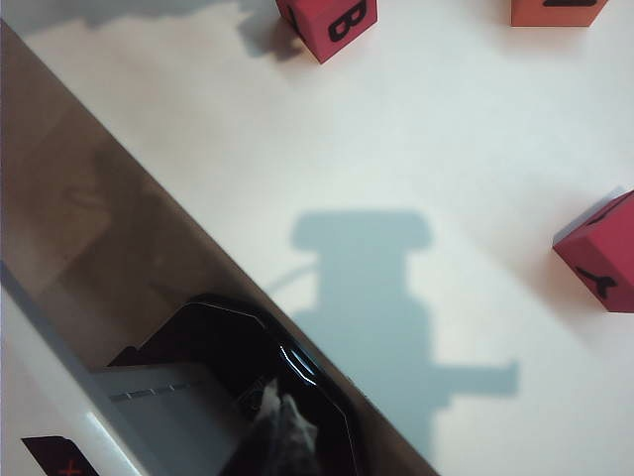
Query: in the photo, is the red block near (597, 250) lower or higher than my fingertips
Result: Higher.
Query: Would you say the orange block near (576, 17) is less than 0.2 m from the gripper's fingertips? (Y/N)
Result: N.
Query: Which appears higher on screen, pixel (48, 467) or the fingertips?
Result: The fingertips.
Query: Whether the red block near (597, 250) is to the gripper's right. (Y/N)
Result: Y.
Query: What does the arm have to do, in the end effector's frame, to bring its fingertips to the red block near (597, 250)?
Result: Right 0.148 m / down 0.047 m / forward 0.137 m.
